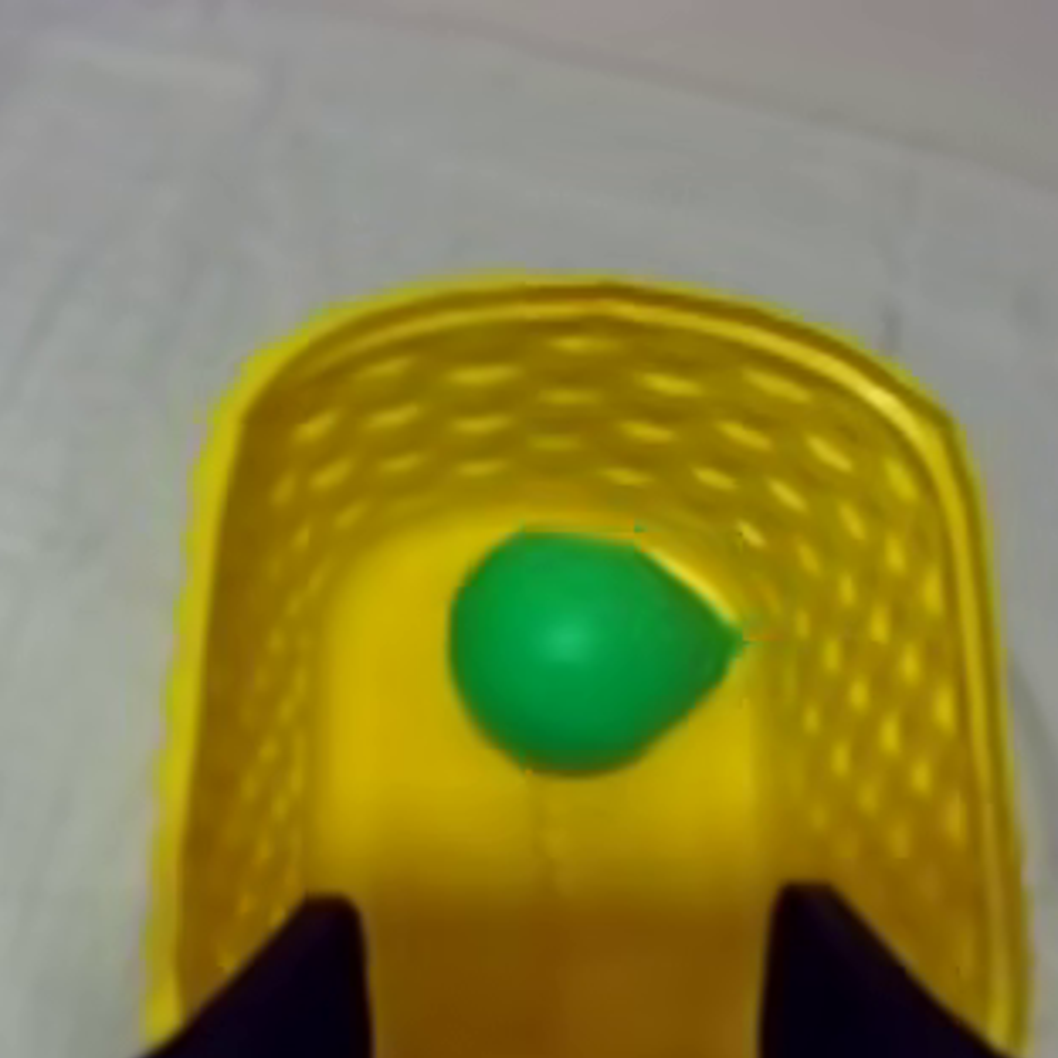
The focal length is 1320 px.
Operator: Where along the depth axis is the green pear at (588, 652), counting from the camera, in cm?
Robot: Roughly 32.9 cm.
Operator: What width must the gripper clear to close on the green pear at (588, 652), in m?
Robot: Roughly 0.067 m.
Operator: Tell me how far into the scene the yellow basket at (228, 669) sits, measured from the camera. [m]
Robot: Roughly 0.268 m.
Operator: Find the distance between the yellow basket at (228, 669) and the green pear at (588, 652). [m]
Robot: Roughly 0.096 m.
